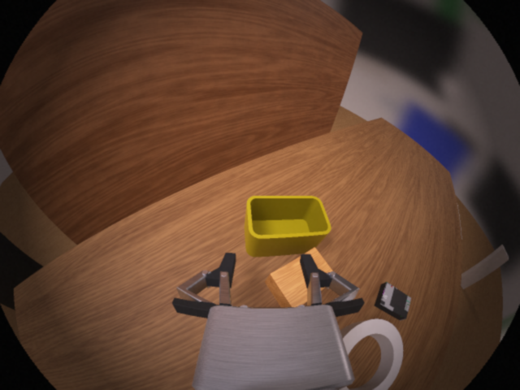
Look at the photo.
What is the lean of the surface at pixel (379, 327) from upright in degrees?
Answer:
Approximately 90 degrees.
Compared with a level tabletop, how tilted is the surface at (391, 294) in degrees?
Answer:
Approximately 0 degrees.
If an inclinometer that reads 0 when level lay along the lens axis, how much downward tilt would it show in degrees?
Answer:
Approximately 48 degrees.
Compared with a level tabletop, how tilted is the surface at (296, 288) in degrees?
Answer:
Approximately 0 degrees.
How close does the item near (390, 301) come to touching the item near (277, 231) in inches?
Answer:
Approximately 4.7 inches.
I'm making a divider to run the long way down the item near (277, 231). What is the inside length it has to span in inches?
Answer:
Approximately 3.4 inches.
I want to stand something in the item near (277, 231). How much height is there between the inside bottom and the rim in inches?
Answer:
Approximately 1.8 inches.
